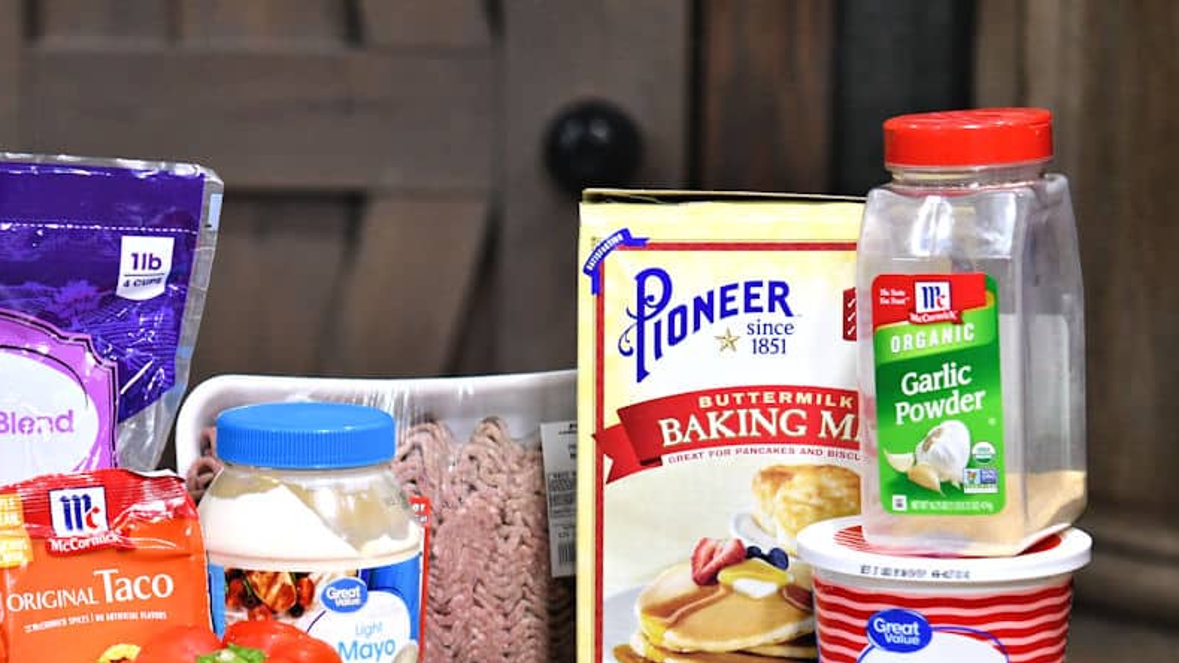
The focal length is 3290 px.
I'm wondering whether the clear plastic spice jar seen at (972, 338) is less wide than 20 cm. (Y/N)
Y.
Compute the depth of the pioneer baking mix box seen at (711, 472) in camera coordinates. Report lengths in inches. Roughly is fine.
It's 51 in away.
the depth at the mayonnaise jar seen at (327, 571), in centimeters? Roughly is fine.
124 cm.
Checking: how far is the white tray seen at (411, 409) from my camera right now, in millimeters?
Depth: 1337 mm.
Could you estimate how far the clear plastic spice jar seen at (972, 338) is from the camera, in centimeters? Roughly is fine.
It's about 121 cm away.
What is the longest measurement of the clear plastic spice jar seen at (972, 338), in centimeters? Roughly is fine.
Best guess, 16 cm.
